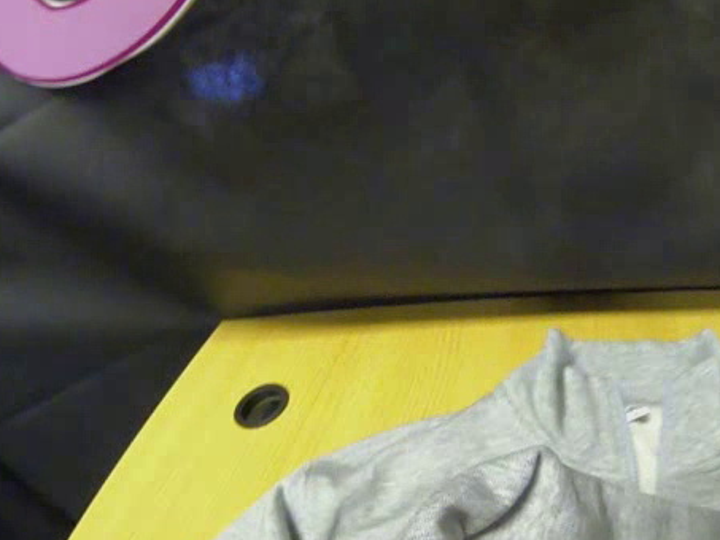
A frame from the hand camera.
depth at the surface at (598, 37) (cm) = 27
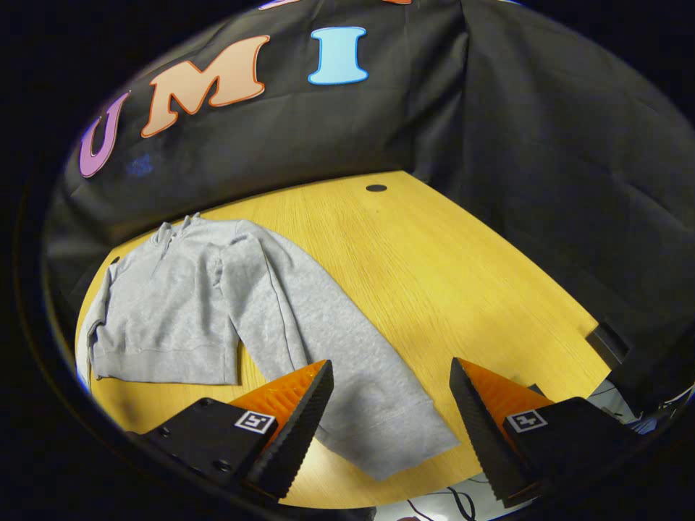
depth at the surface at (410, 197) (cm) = 53
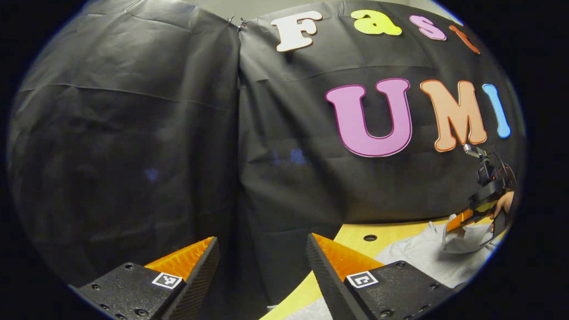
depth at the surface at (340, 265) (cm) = 9
